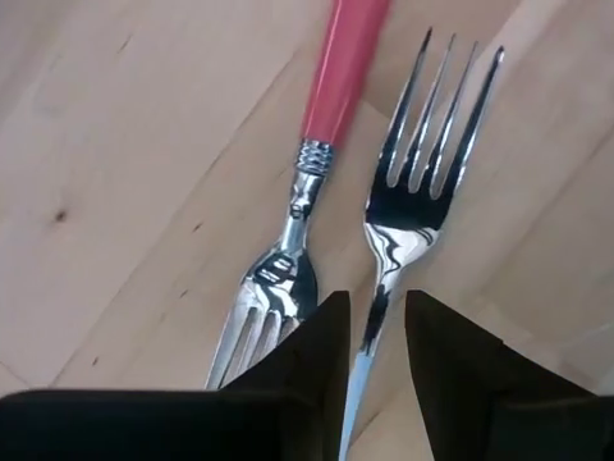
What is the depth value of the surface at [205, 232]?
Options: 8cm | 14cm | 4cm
14cm
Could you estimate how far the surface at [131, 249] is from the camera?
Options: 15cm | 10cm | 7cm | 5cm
15cm
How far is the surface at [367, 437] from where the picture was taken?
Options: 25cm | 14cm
14cm
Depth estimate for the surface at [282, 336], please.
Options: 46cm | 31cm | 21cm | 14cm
14cm
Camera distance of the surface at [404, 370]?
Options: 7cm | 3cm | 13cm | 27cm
13cm
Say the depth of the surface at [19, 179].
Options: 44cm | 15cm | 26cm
15cm
